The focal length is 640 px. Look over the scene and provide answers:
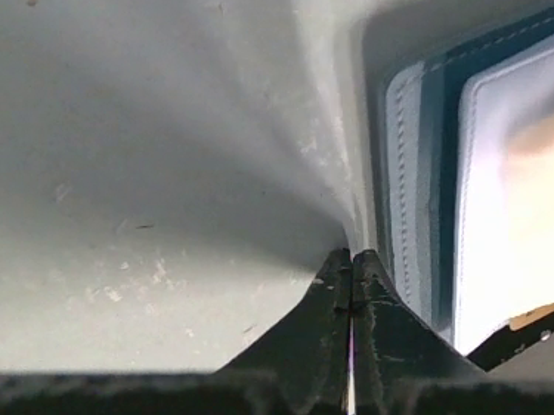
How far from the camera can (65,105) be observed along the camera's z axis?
0.099 meters

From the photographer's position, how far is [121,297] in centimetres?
12.9

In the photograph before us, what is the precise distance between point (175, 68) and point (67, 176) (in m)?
0.025

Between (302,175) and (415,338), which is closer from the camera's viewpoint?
(415,338)

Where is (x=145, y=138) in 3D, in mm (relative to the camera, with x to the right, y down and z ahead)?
(-21, -12, 109)

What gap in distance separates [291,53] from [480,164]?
0.186ft

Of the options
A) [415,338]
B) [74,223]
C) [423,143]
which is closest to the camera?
[415,338]

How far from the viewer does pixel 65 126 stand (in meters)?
0.102

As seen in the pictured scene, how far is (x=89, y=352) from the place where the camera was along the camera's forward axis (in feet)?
0.444

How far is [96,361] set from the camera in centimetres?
13.8

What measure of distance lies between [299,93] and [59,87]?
40 millimetres

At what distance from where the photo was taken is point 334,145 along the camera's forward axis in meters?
0.128

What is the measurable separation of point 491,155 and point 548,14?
3.3 centimetres

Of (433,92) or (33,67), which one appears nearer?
(33,67)

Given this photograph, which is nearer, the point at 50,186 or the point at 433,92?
the point at 50,186

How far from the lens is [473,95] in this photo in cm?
12.7

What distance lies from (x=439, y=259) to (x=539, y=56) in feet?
0.191

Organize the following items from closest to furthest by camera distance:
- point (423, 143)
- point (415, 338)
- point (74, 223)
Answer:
1. point (415, 338)
2. point (74, 223)
3. point (423, 143)

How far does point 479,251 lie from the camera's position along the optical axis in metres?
0.158

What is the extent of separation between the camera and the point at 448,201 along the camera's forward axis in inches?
5.85

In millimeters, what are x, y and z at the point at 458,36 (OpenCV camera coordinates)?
(36, -34, 123)

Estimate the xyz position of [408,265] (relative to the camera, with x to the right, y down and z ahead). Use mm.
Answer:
(33, 14, 158)
